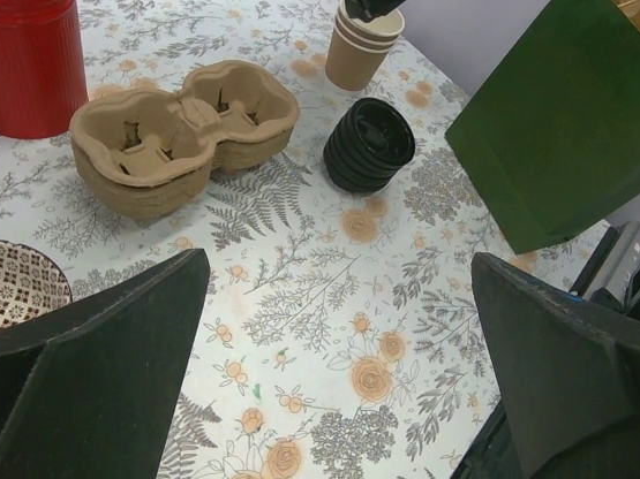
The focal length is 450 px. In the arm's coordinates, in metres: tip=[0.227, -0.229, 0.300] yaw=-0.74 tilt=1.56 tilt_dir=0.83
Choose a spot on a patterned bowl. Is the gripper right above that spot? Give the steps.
Patterned bowl: pixel (17, 278)
Going straight down, the gripper lands at: (213, 439)
Error right in the image ≈ -0.169 m
Error up in the image ≈ 0.090 m
Image right, in the arm's axes = (cos(yaw), sin(yaw)) = (cos(-0.74), sin(-0.74)) = (0.738, -0.674)
Image up, in the arm's axes = (-sin(yaw), cos(yaw)) = (0.674, 0.738)
Move = error right × image right + error up × image up = -0.169 × (0.738, -0.674) + 0.090 × (0.674, 0.738) = (-0.064, 0.180) m
Goal = tip + move = (0.227, -0.229) + (-0.064, 0.180) = (0.163, -0.049) m
Length of the move = √((-0.064)² + 0.180²) = 0.191 m
Lined up (within 0.02 m)? 0.191 ≥ 0.02, so no
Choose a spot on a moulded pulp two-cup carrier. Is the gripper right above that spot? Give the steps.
Moulded pulp two-cup carrier: pixel (185, 138)
Going straight down, the gripper lands at: (213, 439)
Error right in the image ≈ -0.081 m
Error up in the image ≈ 0.233 m
Image right, in the arm's axes = (cos(yaw), sin(yaw)) = (cos(-0.74), sin(-0.74)) = (0.738, -0.674)
Image up, in the arm's axes = (-sin(yaw), cos(yaw)) = (0.674, 0.738)
Move = error right × image right + error up × image up = -0.081 × (0.738, -0.674) + 0.233 × (0.674, 0.738) = (0.097, 0.227) m
Goal = tip + move = (0.227, -0.229) + (0.097, 0.227) = (0.324, -0.002) m
Length of the move = √(0.097² + 0.227²) = 0.247 m
Lined up (within 0.02 m)? 0.247 ≥ 0.02, so no
